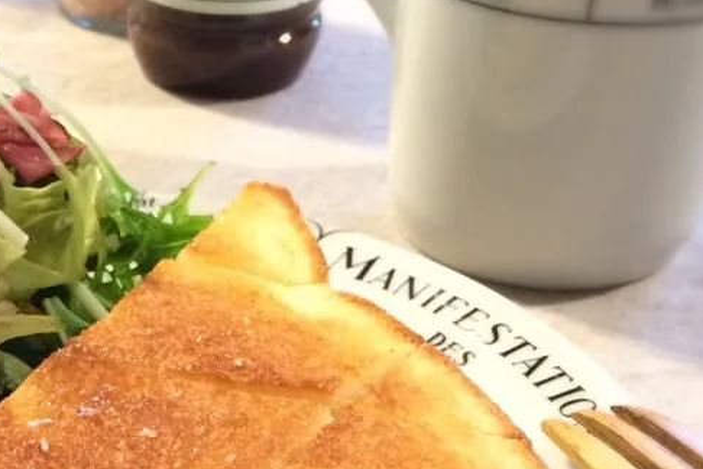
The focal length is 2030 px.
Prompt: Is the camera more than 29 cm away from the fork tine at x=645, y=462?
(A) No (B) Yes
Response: (B) Yes

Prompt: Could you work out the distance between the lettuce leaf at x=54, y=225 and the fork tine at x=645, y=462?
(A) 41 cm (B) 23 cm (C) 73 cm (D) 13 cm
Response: (D) 13 cm

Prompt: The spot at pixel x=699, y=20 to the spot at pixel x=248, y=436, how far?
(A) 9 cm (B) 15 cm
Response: (B) 15 cm

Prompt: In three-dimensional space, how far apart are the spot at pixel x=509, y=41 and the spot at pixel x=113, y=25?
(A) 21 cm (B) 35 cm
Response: (A) 21 cm

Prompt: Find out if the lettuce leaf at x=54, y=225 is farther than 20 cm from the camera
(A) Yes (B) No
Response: (A) Yes

